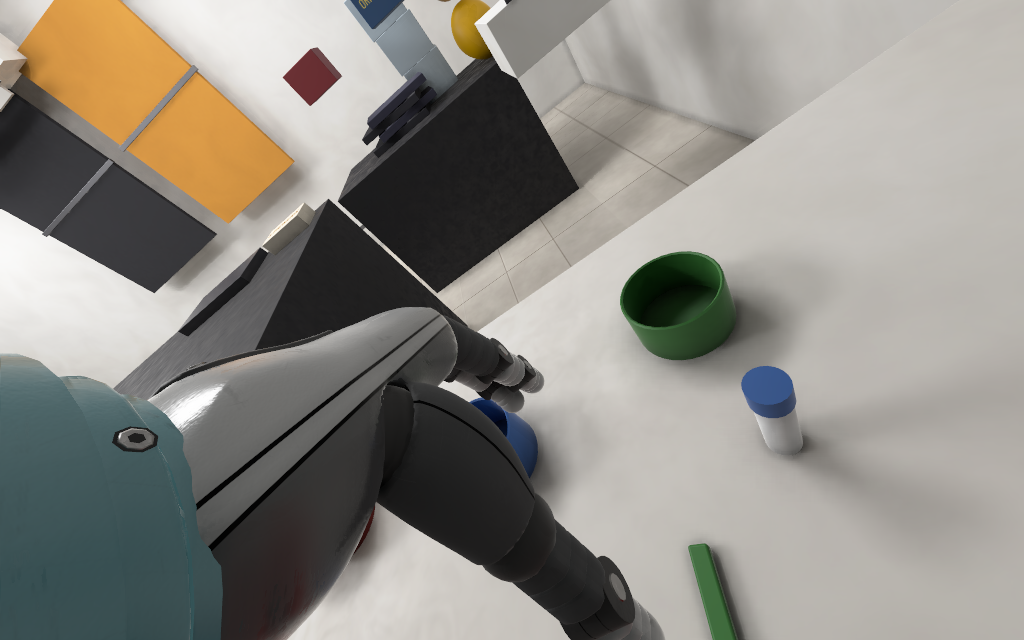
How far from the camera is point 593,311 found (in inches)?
17.53

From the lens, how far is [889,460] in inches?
9.03

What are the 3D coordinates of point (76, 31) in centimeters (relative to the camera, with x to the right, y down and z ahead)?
(-258.8, -171.4, 223.6)

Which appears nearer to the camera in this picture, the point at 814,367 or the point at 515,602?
the point at 814,367

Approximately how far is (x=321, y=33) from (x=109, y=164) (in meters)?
1.759

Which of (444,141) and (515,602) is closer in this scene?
(515,602)

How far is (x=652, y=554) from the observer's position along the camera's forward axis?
27.0cm

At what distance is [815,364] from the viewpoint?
282 mm

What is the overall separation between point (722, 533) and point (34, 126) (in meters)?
4.173

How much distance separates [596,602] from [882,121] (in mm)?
519

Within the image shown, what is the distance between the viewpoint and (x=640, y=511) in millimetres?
291

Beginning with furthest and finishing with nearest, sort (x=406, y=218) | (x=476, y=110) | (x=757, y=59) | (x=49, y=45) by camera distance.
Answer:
(x=49, y=45) → (x=406, y=218) → (x=476, y=110) → (x=757, y=59)

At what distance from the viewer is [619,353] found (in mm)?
389

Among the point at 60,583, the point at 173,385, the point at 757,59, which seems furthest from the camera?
the point at 757,59

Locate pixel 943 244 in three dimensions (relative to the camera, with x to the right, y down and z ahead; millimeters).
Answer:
(322, -56, 281)

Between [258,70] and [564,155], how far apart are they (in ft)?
7.272

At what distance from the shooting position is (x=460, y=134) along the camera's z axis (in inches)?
72.00

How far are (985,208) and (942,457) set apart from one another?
0.202m

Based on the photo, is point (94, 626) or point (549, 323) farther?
point (549, 323)

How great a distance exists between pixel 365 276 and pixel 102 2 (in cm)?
265.7

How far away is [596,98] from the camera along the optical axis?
9.022 feet

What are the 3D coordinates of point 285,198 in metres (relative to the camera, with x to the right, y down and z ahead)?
(-1.899, -1.019, 3.154)

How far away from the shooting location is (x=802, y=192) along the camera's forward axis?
37.8 centimetres
